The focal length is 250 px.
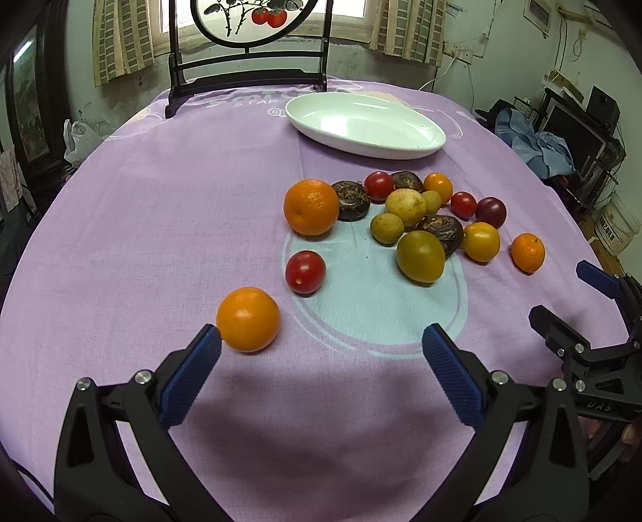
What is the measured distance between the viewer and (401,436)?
111mm

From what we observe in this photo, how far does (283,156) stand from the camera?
0.282 meters

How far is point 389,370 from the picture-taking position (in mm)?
139

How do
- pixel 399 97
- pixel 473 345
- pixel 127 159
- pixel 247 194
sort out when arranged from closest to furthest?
1. pixel 473 345
2. pixel 247 194
3. pixel 127 159
4. pixel 399 97

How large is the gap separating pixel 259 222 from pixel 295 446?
0.175 m

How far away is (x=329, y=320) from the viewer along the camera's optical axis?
0.527 ft

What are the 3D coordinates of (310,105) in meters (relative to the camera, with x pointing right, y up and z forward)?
(-0.018, 0.263, 0.376)

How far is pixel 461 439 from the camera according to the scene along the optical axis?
4.17 inches

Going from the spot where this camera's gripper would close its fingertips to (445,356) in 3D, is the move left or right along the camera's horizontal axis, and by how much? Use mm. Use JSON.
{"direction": "right", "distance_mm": 50}

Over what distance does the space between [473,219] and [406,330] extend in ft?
0.573

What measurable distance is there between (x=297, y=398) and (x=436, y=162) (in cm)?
34.8

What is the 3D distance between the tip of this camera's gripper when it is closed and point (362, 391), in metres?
0.053

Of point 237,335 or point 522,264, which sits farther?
point 522,264

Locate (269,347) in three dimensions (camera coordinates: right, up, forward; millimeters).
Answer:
(-32, -58, 145)

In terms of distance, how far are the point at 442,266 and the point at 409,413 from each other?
0.354 feet

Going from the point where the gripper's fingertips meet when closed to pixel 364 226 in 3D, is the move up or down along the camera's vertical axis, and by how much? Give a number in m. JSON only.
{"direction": "up", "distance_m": 0.060}

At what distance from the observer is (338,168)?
0.276 m

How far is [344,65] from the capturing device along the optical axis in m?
0.898

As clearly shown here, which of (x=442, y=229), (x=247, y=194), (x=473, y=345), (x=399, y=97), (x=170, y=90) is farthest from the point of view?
(x=399, y=97)

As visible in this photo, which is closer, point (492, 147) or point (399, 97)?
point (492, 147)

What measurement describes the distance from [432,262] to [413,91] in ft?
2.080

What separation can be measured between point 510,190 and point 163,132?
579 mm

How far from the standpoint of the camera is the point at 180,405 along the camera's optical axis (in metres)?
0.064

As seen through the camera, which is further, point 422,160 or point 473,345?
point 422,160

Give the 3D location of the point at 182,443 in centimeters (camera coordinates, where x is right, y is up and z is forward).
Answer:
(-8.1, -11.1, 9.6)

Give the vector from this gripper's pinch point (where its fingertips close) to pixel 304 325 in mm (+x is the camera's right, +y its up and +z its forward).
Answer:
(-10, -11, 27)

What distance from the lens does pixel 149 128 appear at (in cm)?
33.1
